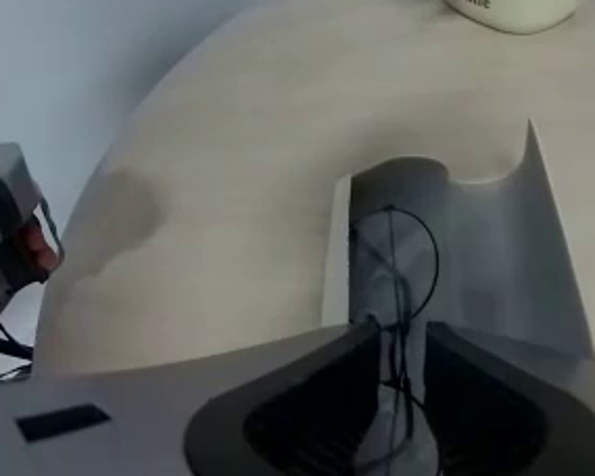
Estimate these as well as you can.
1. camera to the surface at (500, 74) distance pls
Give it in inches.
Roughly 6.3 in from the viewpoint.
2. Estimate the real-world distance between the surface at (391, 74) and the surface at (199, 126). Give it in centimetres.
I'd say 17.6 cm.
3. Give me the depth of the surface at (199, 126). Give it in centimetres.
Depth: 28.2 cm.
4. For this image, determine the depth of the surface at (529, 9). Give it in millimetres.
147 mm or so.
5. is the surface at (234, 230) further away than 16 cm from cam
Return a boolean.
true
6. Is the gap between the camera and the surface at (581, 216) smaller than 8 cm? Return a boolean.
false
